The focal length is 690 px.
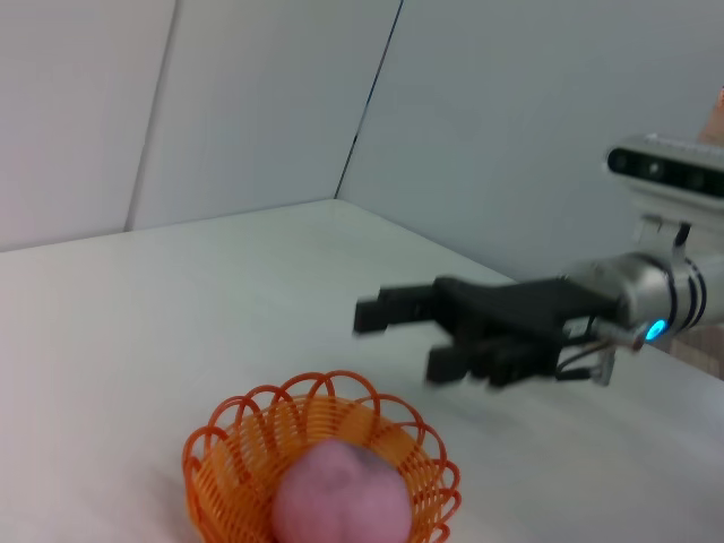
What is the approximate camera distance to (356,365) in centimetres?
52.7

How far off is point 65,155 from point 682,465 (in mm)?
536

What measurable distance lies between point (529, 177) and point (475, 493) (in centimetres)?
51.2

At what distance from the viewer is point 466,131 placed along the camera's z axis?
0.866 meters

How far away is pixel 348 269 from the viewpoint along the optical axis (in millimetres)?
710

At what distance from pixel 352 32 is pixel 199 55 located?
0.250 m

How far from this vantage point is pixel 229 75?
0.632m

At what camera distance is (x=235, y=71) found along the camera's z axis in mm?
638

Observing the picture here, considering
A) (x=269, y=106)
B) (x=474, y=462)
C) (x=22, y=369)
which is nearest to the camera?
(x=22, y=369)

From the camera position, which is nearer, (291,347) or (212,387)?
(212,387)

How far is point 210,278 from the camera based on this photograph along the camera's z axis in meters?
0.581

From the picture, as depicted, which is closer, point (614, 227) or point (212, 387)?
point (212, 387)

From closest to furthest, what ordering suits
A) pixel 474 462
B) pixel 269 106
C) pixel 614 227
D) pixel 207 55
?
pixel 474 462, pixel 207 55, pixel 269 106, pixel 614 227

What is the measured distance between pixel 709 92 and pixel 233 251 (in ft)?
1.779

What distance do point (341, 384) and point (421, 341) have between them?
13.5 cm

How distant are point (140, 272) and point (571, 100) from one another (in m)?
0.538

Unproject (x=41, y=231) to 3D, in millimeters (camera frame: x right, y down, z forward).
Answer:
(-238, -33, 529)

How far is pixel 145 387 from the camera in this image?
0.416 meters

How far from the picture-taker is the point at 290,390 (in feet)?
1.519

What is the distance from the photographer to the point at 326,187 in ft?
2.953

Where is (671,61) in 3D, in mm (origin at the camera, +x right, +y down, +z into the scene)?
(348, -234, 765)

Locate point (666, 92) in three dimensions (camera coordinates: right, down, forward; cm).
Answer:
(34.7, -20.3, 77.3)

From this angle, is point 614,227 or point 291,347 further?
point 614,227
